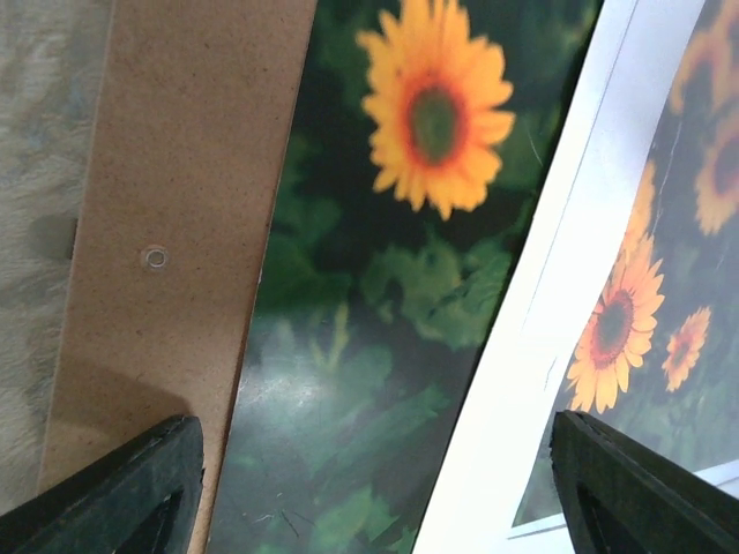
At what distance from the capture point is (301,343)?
10.5 centimetres

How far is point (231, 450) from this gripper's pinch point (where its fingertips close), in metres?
0.035

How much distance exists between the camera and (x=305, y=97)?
9.0 centimetres

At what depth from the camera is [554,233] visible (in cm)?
14.2

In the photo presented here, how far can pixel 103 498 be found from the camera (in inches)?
2.48

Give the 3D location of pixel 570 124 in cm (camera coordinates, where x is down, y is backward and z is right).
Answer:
(-4.6, -13.2, 5.9)

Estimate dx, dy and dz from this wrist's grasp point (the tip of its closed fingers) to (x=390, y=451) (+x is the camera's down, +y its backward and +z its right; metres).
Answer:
(0.016, -0.035, 0.004)

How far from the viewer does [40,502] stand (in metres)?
0.060

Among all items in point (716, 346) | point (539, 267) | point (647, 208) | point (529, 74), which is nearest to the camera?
point (529, 74)

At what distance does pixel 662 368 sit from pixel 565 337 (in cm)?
8.6

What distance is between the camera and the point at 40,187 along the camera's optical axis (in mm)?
74

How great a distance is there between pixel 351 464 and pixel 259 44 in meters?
0.104

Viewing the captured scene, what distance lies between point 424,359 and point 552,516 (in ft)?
0.393

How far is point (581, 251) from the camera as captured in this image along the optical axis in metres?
0.152

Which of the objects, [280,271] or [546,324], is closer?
[280,271]

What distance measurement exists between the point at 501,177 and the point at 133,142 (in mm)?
90

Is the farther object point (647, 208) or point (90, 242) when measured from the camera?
point (647, 208)

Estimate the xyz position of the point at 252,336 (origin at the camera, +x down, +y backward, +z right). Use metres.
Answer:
(0.013, -0.098, -0.026)

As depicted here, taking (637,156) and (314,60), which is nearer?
(314,60)

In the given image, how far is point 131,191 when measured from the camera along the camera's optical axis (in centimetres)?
7.9

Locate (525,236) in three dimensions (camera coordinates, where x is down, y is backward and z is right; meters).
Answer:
(-0.013, -0.135, 0.046)

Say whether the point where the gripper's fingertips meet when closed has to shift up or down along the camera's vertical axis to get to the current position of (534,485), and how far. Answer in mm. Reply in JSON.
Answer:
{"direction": "down", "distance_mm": 48}

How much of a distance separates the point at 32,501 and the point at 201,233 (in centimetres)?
4.9

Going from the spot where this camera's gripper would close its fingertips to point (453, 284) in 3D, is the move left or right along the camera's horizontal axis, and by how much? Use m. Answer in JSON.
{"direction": "right", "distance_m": 0.021}

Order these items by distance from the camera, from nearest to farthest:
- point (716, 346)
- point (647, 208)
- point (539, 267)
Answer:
point (539, 267) → point (647, 208) → point (716, 346)

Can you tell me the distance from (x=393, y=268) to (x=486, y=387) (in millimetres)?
59

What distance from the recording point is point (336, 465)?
12.1 centimetres
